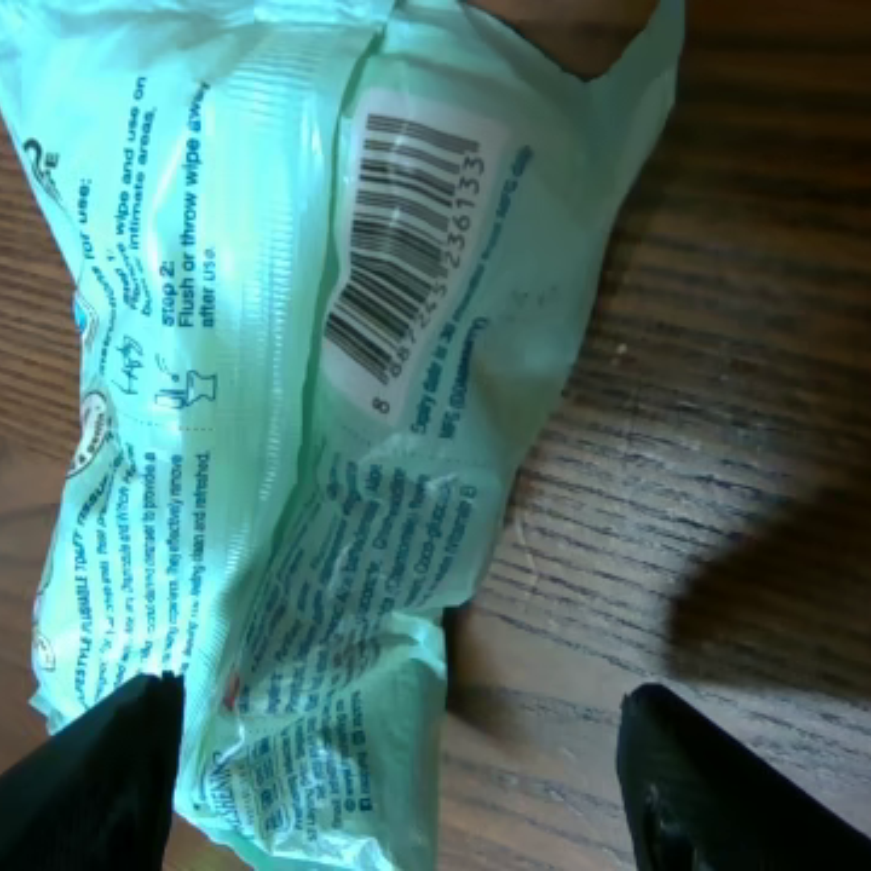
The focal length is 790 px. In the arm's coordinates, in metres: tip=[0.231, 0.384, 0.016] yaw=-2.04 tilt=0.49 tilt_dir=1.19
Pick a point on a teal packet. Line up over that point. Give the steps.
Teal packet: pixel (330, 172)
Spot straight below the gripper: (461, 632)
Error right in the picture ≈ -0.011 m
Error up in the picture ≈ 0.062 m
Picture right, in the arm's axes = (cos(yaw), sin(yaw)) = (cos(-2.04), sin(-2.04)) = (-0.452, -0.892)
Picture up, in the arm's axes = (-sin(yaw), cos(yaw)) = (0.892, -0.452)
Move = error right × picture right + error up × picture up = -0.011 × (-0.452, -0.892) + 0.062 × (0.892, -0.452) = (0.060, -0.018) m
Target = tip + move = (0.231, 0.384) + (0.060, -0.018) = (0.291, 0.366) m
Length of the move = √(0.060² + (-0.018)²) = 0.063 m
Lined up before the move (within 0.02 m)? 0.063 ≥ 0.02, so no
